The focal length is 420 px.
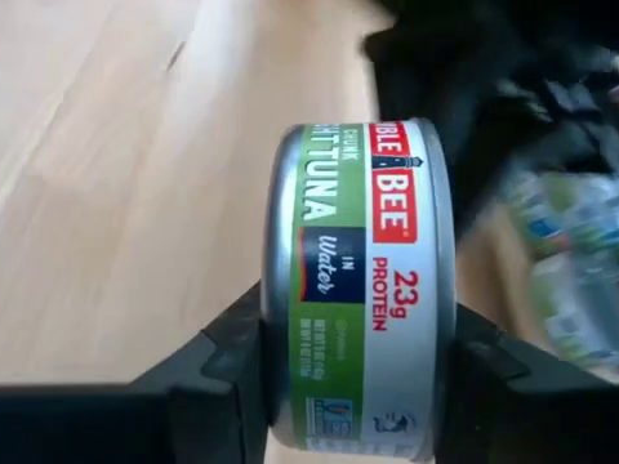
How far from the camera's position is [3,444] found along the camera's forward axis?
0.04m

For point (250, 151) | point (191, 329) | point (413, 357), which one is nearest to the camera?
point (413, 357)

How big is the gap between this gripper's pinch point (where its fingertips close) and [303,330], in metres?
0.03

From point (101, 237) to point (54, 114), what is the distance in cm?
6.8

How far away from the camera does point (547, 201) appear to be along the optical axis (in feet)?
1.14

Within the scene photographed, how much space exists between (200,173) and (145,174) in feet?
0.11

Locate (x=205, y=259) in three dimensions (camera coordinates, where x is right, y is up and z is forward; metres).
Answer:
(-0.054, -0.014, 0.215)

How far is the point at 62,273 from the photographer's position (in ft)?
0.56

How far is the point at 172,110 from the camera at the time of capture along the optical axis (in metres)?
0.24

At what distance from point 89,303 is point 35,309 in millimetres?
20

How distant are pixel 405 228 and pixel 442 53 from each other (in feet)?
0.35

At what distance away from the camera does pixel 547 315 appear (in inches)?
12.24

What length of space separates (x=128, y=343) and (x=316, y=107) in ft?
0.79

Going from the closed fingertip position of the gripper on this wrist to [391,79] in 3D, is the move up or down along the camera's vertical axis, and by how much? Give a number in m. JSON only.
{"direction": "up", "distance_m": 0.081}

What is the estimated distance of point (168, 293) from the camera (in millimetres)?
195

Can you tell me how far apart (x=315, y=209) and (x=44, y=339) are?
0.13 metres

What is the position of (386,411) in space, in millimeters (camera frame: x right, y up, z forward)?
(14, -34, 80)

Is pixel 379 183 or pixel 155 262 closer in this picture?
pixel 379 183

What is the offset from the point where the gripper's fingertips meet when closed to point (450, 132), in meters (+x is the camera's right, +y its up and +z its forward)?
(0.047, 0.056, 0.049)

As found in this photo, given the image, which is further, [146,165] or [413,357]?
[146,165]

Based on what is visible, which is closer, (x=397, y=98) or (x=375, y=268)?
(x=375, y=268)

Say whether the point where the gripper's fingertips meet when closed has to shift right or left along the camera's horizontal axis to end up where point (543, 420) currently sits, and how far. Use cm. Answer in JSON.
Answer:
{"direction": "right", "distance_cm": 2.2}

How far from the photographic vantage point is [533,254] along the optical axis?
35.1cm

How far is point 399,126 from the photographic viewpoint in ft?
0.32

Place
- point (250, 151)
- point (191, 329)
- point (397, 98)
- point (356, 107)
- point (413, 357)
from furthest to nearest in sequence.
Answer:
point (356, 107)
point (250, 151)
point (191, 329)
point (397, 98)
point (413, 357)

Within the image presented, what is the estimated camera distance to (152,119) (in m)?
0.23

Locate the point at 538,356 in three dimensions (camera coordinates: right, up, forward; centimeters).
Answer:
(3.6, -1.9, 6.7)
